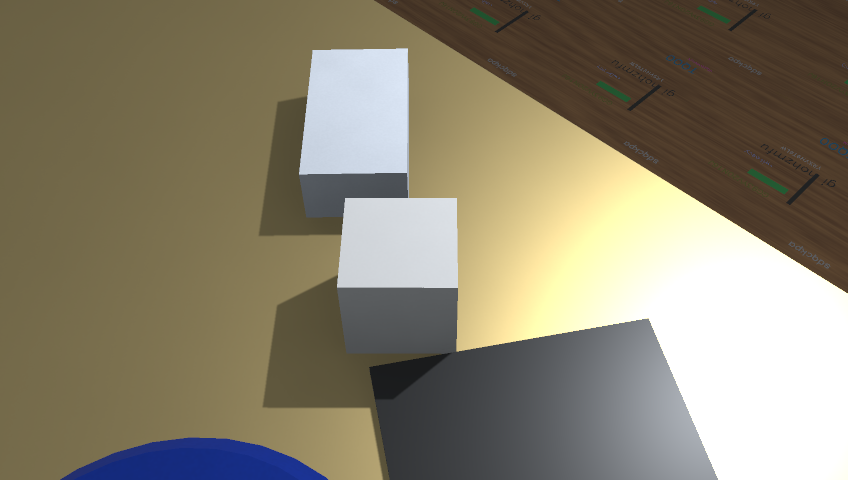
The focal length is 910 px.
> How far does the cube seen at column 399, row 275 lie from the point of view of this shot? Tell me briefly.
Somewhere near 26.9 cm.
> Find the depth of the block seen at column 355, row 129. Tell me briefly.
It's 32.8 cm away.
> Which one is closer to the lens, the spot at column 401, row 284 or the spot at column 360, row 55, in this image? Tell me briefly.
The spot at column 401, row 284, I think.
